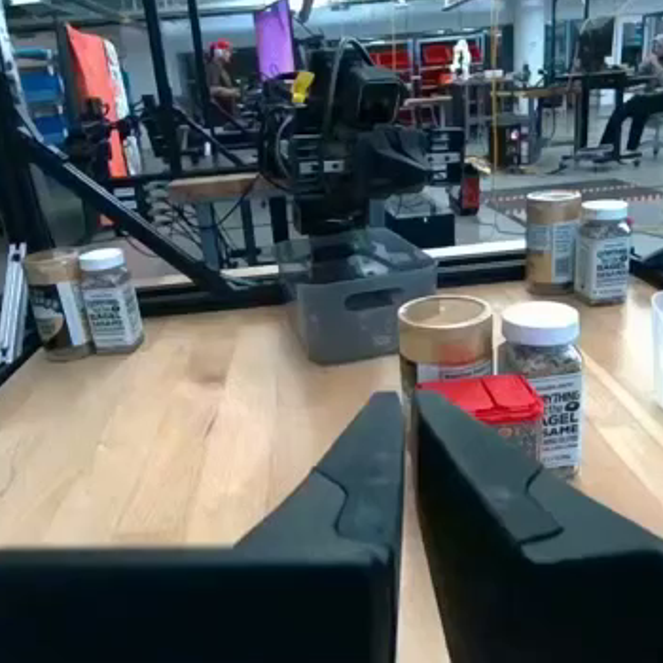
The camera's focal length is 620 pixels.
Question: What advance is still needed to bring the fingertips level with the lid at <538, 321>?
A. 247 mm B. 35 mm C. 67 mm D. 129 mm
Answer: A

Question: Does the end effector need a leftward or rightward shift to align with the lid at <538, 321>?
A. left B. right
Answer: B

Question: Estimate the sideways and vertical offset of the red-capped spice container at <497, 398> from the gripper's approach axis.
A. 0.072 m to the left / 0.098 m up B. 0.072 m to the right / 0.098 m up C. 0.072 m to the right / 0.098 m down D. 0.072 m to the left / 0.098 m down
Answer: C

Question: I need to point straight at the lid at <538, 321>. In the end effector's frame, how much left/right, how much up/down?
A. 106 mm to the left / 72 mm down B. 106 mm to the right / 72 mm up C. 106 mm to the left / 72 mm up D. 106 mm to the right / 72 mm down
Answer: D

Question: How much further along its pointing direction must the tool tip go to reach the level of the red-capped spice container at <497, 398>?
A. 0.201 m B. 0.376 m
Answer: A

